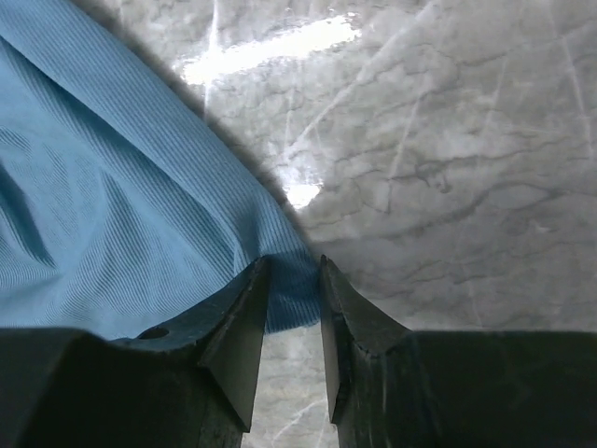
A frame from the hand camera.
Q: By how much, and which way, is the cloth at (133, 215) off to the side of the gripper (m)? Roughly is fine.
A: left by 0.07 m
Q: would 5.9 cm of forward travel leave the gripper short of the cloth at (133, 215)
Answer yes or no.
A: no
